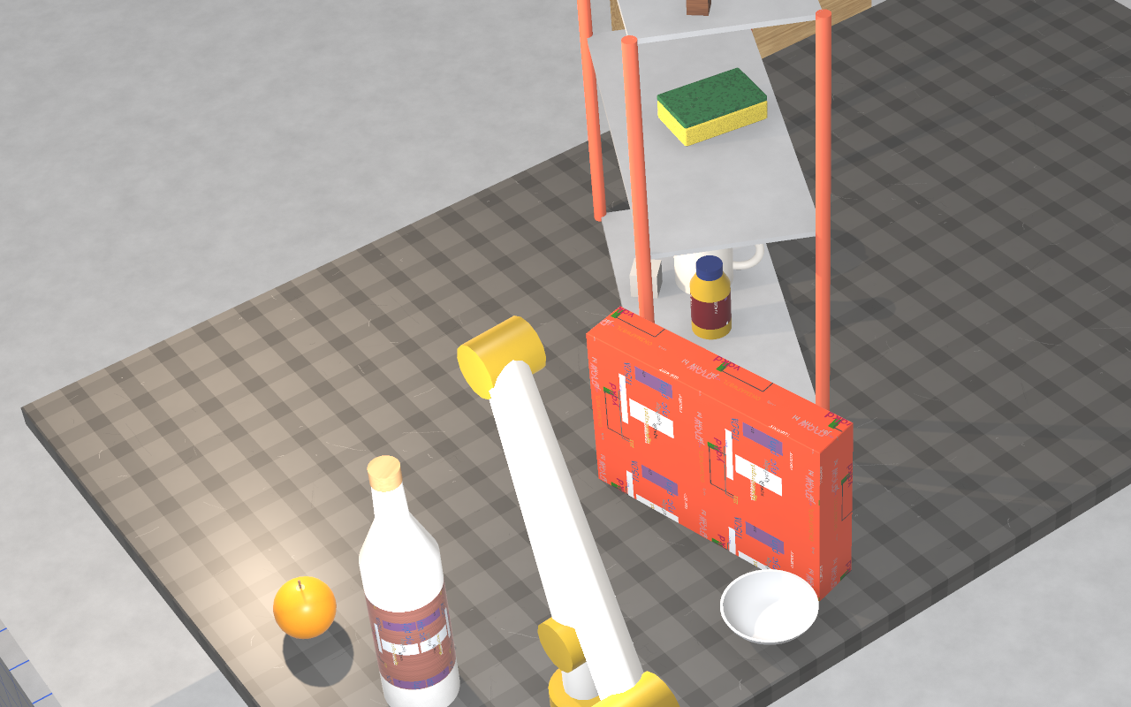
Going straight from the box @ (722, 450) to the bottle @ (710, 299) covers 0.33m.
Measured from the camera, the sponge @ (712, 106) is 2.45m away.
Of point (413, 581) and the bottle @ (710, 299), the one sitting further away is the bottle @ (710, 299).
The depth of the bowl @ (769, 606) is 2.30m.
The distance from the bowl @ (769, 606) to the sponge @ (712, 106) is 0.54m.
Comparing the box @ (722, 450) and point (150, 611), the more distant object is point (150, 611).
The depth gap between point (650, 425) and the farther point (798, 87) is 0.64m.
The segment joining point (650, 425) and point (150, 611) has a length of 1.52m.
